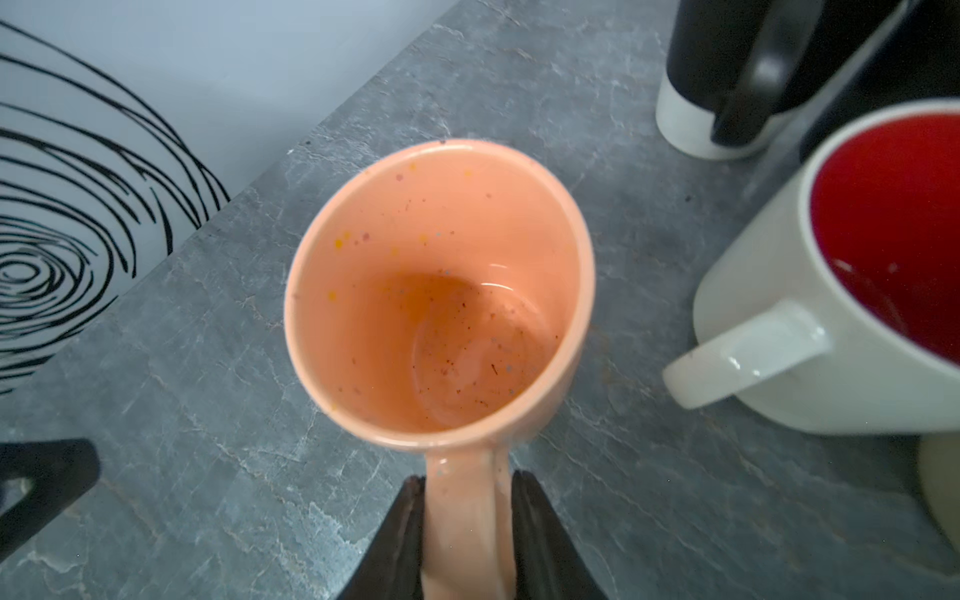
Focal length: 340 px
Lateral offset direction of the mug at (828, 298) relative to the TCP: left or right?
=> Right.
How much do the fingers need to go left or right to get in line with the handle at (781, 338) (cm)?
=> Right by 9.0 cm.
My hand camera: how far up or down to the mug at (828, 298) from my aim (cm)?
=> Up by 4.8 cm.
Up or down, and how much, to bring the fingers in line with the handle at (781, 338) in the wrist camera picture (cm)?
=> Up by 3.5 cm.
